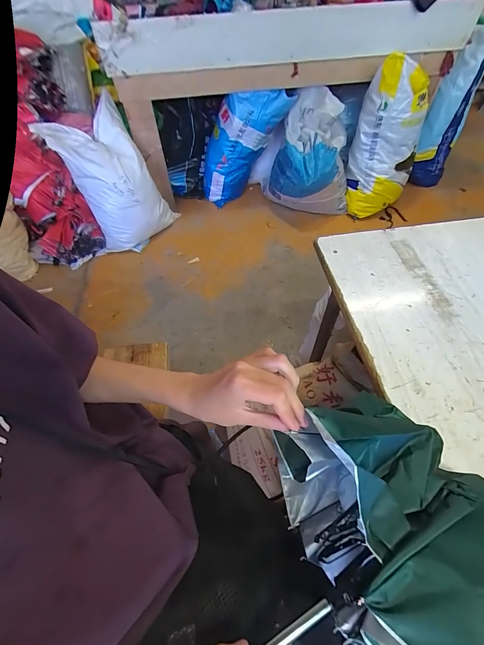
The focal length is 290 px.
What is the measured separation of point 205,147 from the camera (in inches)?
77.80

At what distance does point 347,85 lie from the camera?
1.62 meters

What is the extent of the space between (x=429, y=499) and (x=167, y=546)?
254 mm

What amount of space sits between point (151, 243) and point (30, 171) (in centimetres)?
78.2

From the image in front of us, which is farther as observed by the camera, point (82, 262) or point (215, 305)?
point (82, 262)

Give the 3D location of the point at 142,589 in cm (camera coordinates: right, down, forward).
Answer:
(-8.1, 21.9, 23.9)

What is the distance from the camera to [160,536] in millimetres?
278

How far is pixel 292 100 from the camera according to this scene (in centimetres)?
163.5

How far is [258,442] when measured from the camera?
0.84m

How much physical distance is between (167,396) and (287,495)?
18.2 centimetres

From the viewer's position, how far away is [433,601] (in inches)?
8.54

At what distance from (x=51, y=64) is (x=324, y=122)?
173.6cm

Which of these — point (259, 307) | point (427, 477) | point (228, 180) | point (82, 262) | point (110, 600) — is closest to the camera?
point (110, 600)

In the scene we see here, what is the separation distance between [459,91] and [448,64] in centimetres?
17.4

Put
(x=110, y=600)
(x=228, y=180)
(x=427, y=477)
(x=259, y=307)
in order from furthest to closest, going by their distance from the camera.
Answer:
(x=228, y=180) > (x=259, y=307) > (x=427, y=477) > (x=110, y=600)

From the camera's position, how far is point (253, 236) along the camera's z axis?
190.2 cm

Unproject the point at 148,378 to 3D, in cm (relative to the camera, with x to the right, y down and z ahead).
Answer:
(-11.2, 6.7, 34.8)

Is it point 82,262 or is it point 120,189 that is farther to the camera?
point 82,262

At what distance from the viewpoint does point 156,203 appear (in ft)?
5.49

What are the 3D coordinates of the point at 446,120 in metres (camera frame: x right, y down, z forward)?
(1.217, -1.196, 1.733)

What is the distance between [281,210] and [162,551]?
2009 mm

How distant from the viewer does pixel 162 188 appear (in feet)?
6.14

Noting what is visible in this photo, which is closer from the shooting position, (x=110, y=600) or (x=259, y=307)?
(x=110, y=600)
